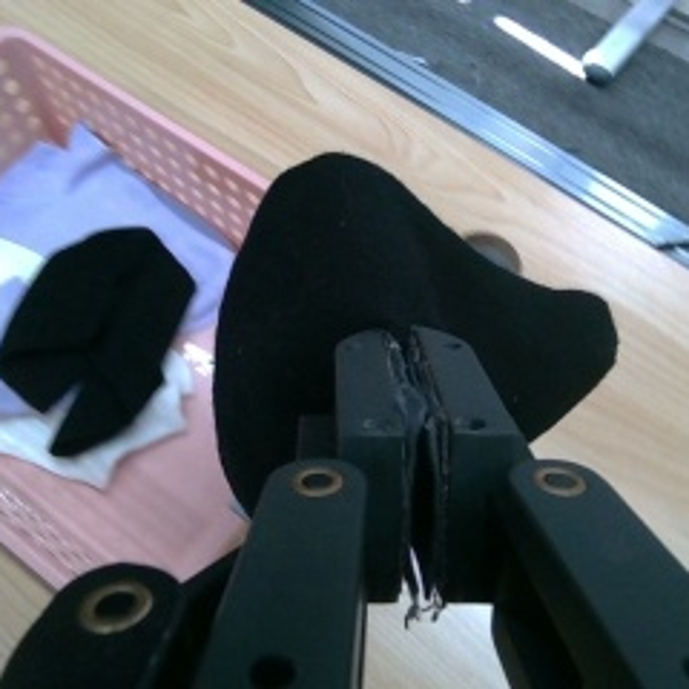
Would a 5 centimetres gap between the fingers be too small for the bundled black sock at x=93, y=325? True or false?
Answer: True.
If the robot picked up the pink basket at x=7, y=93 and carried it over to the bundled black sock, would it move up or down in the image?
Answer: down
